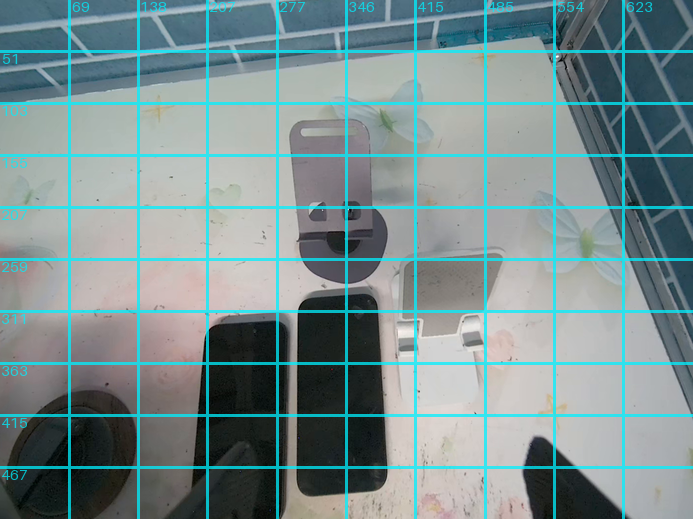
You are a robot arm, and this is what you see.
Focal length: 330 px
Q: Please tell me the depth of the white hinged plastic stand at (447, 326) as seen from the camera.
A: Around 0.254 metres
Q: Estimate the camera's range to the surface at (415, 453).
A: Around 0.270 metres
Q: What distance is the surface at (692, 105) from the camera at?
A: Around 0.293 metres
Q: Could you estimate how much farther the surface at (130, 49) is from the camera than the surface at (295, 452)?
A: Around 0.135 metres
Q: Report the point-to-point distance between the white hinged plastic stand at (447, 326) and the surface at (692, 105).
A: Around 0.324 metres
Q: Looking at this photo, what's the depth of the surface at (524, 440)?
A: Around 0.265 metres
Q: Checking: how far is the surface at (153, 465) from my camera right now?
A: Around 0.286 metres
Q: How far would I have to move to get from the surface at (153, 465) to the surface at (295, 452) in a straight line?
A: Around 0.115 metres
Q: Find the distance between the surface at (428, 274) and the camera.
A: Around 0.205 metres
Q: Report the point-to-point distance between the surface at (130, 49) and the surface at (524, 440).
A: Around 0.559 metres
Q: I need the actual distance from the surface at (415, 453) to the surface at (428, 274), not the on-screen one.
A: Around 0.155 metres
